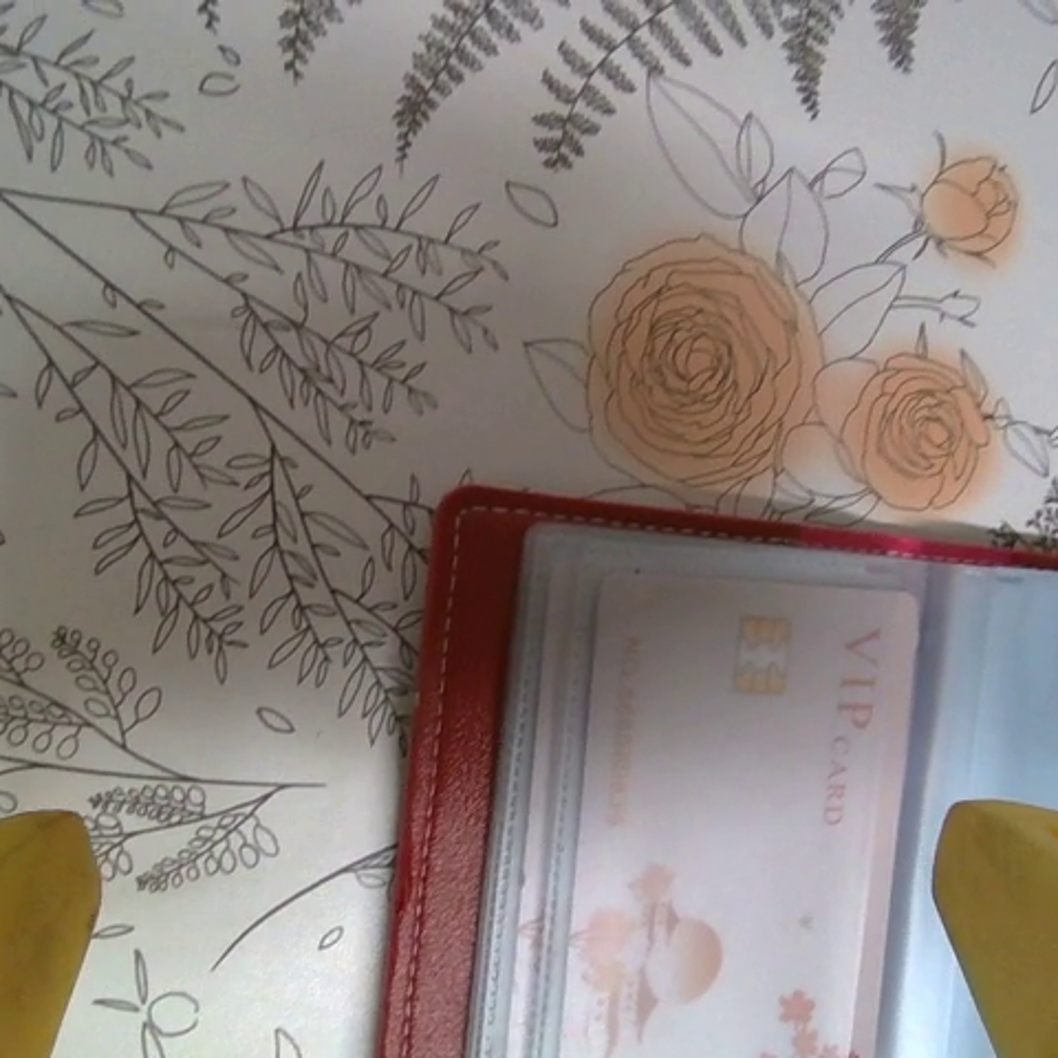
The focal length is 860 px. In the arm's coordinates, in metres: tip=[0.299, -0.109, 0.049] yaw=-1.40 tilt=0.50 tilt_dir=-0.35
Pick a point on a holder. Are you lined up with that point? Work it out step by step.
Holder: at (448, 750)
Going straight down, the gripper lands at: (455, 757)
Error right in the image ≈ -0.001 m
Error up in the image ≈ 0.000 m
Image right, in the arm's axes = (cos(yaw), sin(yaw)) = (cos(-1.40), sin(-1.40)) = (0.170, -0.985)
Image up, in the arm's axes = (-sin(yaw), cos(yaw)) = (0.985, 0.170)
Move = error right * image right + error up * image up = -0.001 * (0.170, -0.985) + 0.000 * (0.985, 0.170) = (0.000, 0.001) m
New position = tip + move = (0.299, -0.109) + (0.000, 0.001) = (0.299, -0.108) m
Distance to move = sqrt(0.000^2 + 0.001^2) = 0.001 m
Lined up (within 0.02 m)? 0.001 < 0.02, so yes
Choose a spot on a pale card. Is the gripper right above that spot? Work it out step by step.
Pale card: at (739, 816)
Going straight down, the gripper lands at: (455, 757)
Error right in the image ≈ 0.047 m
Error up in the image ≈ -0.014 m
Image right, in the arm's axes = (cos(yaw), sin(yaw)) = (cos(-1.40), sin(-1.40)) = (0.170, -0.985)
Image up, in the arm's axes = (-sin(yaw), cos(yaw)) = (0.985, 0.170)
Move = error right * image right + error up * image up = 0.047 * (0.170, -0.985) + (-0.014) * (0.985, 0.170) = (-0.006, -0.049) m
New position = tip + move = (0.299, -0.109) + (-0.006, -0.049) = (0.293, -0.158) m
Distance to move = sqrt((-0.006)^2 + (-0.049)^2) = 0.049 m
Lined up (within 0.02 m)? 0.049 >= 0.02, so no
